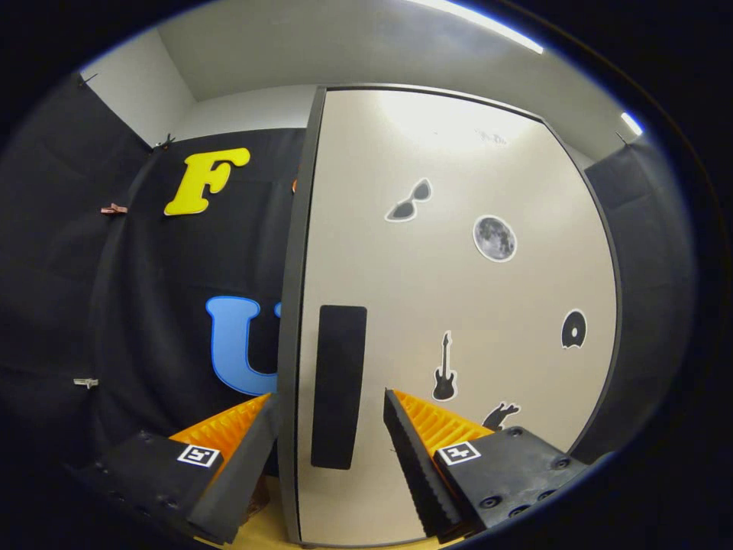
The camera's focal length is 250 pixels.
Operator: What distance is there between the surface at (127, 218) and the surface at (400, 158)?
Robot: 96.7 cm
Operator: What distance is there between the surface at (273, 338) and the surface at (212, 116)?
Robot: 122.9 cm
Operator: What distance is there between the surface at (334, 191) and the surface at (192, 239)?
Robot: 63.9 cm
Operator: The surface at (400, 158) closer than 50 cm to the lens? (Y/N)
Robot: Y
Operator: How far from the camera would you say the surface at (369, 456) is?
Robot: 15.2 cm
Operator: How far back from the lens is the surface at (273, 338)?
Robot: 60.2 cm
